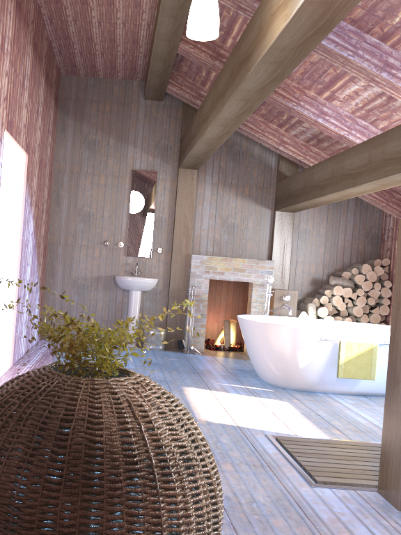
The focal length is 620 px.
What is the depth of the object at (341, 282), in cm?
816.9
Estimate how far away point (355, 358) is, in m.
5.794
